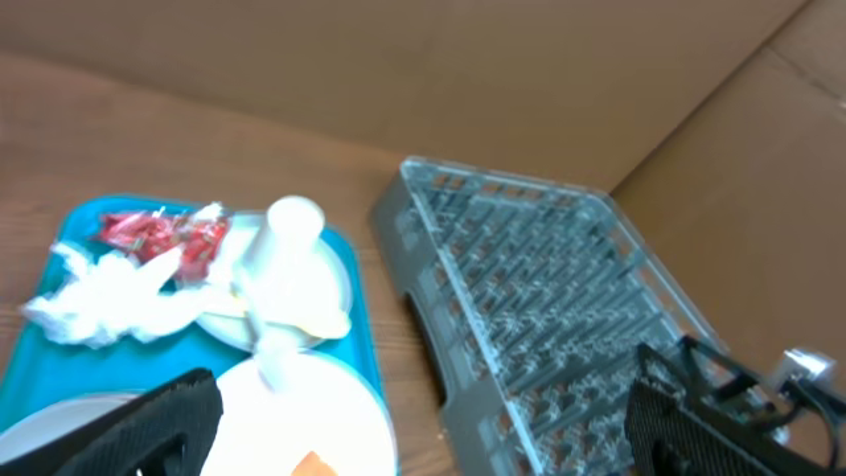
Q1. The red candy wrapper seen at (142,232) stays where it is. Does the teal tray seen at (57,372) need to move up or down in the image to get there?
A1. up

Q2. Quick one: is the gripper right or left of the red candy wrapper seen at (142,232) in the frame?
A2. right

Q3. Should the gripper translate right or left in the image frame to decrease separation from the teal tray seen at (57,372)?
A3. left

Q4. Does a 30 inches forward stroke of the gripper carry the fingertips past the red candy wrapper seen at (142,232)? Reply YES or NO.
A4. YES

